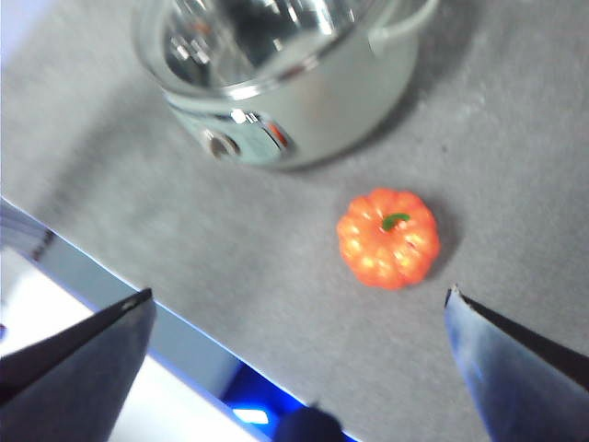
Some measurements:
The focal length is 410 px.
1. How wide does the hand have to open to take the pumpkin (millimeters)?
77 millimeters.
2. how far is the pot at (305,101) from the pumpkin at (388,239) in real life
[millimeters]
124 millimeters.
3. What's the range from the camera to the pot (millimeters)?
320 millimeters.
